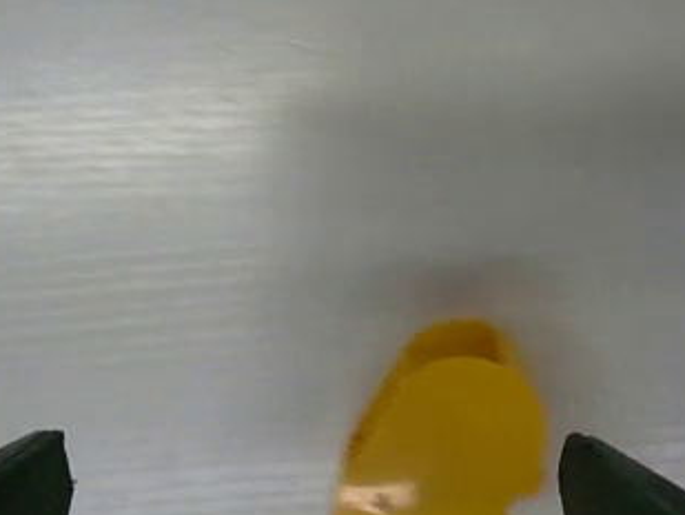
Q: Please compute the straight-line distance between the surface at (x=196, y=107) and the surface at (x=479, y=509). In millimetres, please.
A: Approximately 121mm.
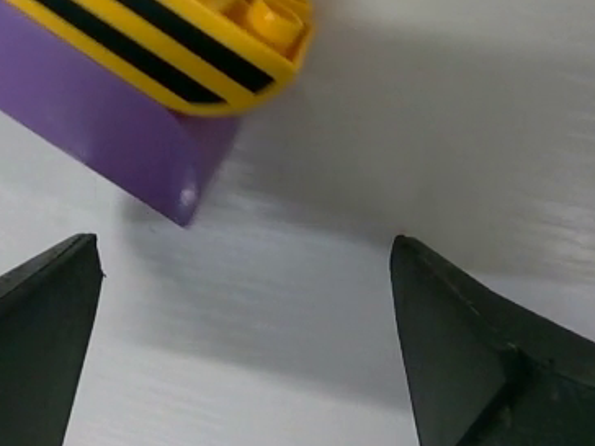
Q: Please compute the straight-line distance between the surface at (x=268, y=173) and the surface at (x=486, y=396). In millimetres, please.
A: Approximately 76mm.
